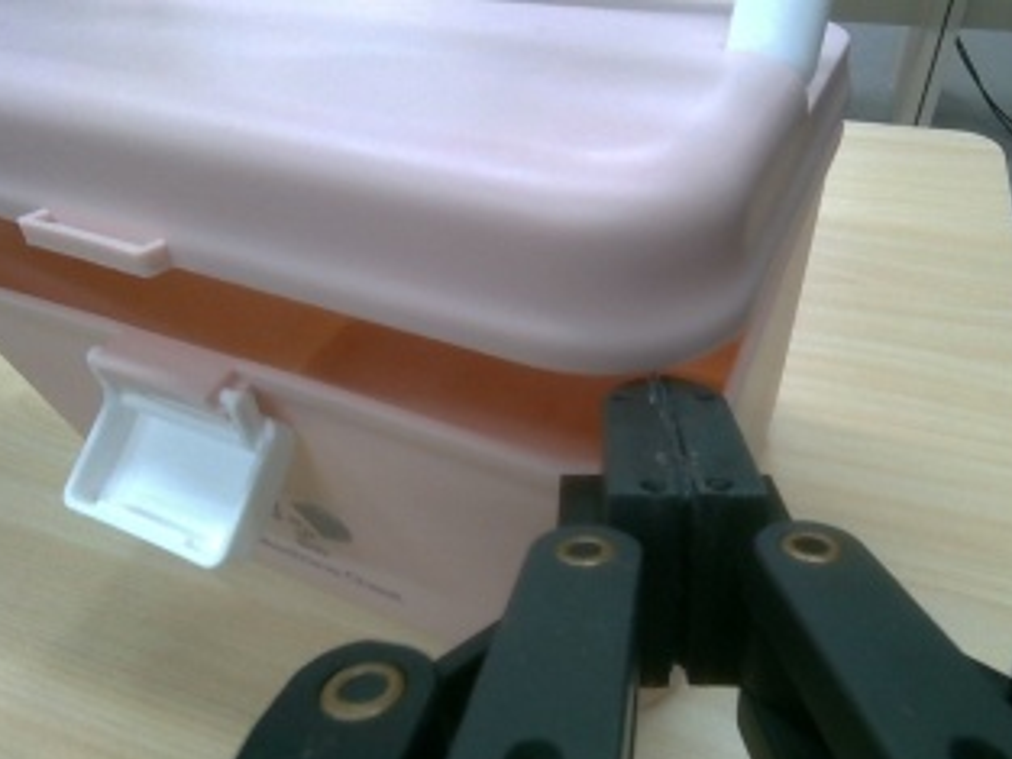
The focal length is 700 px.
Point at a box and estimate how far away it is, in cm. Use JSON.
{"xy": [334, 230], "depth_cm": 9.5}
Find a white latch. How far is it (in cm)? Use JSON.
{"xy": [179, 476], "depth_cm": 15.2}
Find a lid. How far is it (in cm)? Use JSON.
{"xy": [496, 176], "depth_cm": 8.1}
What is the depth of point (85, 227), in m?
0.122
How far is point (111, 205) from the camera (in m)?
0.112
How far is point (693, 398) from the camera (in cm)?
9.7
